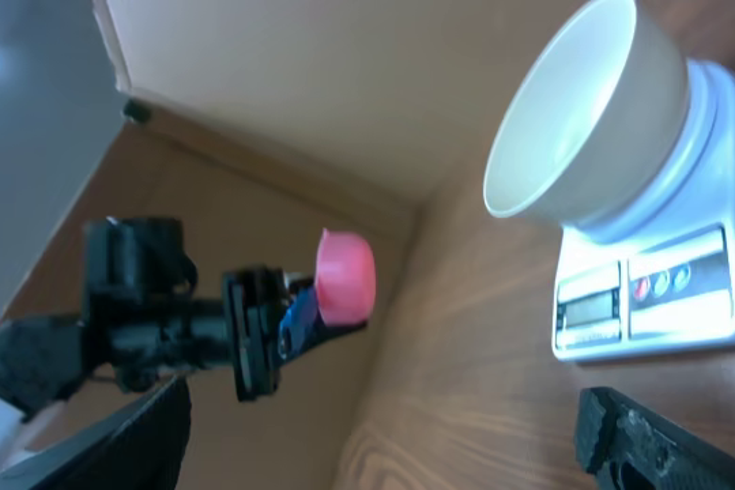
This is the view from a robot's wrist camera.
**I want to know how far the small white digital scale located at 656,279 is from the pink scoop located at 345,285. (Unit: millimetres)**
Around 201 mm.

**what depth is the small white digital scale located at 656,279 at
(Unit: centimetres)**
Around 26.7 cm.

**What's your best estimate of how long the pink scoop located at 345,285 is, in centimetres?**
Around 6.8 cm.

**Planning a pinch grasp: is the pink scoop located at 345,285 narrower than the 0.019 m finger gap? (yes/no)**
No.

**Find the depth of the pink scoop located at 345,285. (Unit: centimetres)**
Around 31.7 cm.

